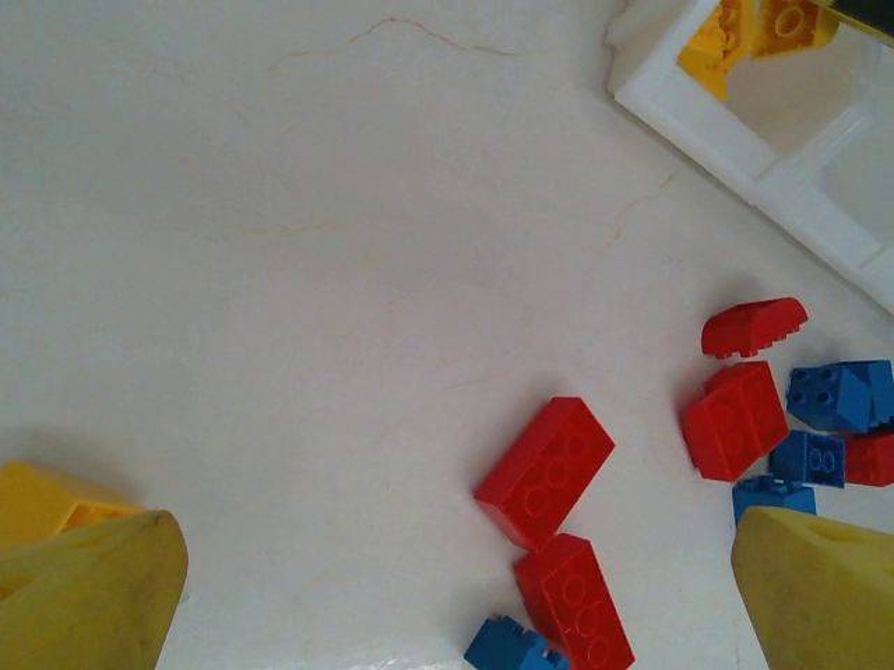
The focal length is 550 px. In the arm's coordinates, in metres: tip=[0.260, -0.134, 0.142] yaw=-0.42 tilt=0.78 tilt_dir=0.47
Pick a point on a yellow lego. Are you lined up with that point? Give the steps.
Yellow lego: pixel (45, 503)
Spot straight below the gripper: (276, 470)
Gap right in the picture ≈ -0.068 m
Gap up in the picture ≈ -0.002 m
Picture right, in the arm's axes = (cos(yaw), sin(yaw)) = (cos(-0.42), sin(-0.42)) = (0.913, -0.408)
Picture up, in the arm's axes = (-sin(yaw), cos(yaw)) = (0.408, 0.913)
Move = gap right · picture right + gap up · picture up = -0.068 · (0.913, -0.408) + (-0.002) · (0.408, 0.913) = (-0.063, 0.026) m
Goal = tip + move = (0.260, -0.134) + (-0.063, 0.026) = (0.197, -0.108) m
Distance to move = √((-0.063)² + 0.026²) = 0.068 m
Lined up (within 0.02 m)? 0.068 ≥ 0.02, so no
